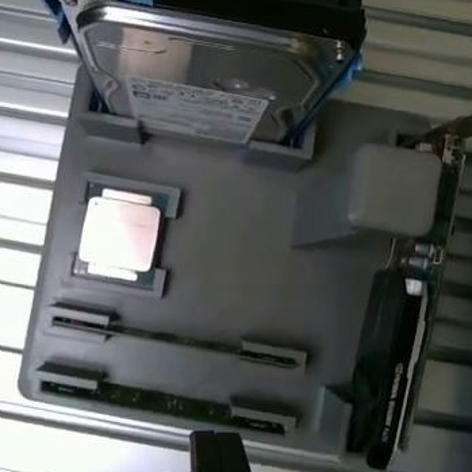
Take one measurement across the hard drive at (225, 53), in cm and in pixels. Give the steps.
Actual span ≈ 10.8 cm
Edge pixels: (57, 16), (349, 80)
Span in the image = √((349 - 57)² + (80 - 16)²) = 299 px
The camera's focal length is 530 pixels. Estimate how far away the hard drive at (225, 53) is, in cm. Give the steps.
Depth = focal length · actual span / span in the image = 530 · 10.8 / 299 = 19.1 cm
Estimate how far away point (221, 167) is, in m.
0.317
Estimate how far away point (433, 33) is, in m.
0.331
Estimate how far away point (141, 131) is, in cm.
29.9
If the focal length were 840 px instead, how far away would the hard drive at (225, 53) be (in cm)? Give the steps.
Depth = focal length · actual span / span in the image = 840 · 10.8 / 299 = 30.3 cm
